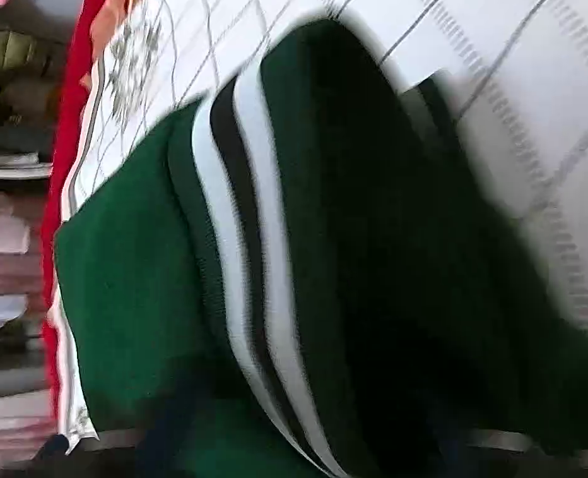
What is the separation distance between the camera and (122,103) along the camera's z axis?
420mm

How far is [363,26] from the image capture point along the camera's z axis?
0.206m

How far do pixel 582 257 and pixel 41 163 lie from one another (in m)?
1.437

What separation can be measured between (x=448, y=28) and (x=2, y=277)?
1.770 m

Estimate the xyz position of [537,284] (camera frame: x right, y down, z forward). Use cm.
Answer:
(10.5, 1.9, 14.5)

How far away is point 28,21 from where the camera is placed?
115.0cm

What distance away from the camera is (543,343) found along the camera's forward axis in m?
0.136

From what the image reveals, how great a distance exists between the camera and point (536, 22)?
0.141 metres

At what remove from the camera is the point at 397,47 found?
0.192 metres

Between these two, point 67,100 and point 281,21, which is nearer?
point 281,21

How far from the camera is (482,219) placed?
0.521 ft

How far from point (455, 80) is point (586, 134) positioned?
7.0 centimetres

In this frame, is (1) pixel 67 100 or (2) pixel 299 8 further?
(1) pixel 67 100

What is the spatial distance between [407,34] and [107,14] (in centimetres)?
51.4

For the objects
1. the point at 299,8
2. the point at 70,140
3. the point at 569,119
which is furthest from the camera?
the point at 70,140

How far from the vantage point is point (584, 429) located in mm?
113

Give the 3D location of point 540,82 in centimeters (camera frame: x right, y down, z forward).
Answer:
(11.2, -7.3, 14.3)

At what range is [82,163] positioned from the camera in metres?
0.483

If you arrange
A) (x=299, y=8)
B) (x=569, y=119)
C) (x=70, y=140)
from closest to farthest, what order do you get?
(x=569, y=119) → (x=299, y=8) → (x=70, y=140)

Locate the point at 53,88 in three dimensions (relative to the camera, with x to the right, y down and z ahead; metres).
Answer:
(-1.123, -0.716, 1.484)

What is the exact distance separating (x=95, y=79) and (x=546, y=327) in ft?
1.912

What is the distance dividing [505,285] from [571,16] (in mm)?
136

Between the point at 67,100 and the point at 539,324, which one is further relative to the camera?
the point at 67,100
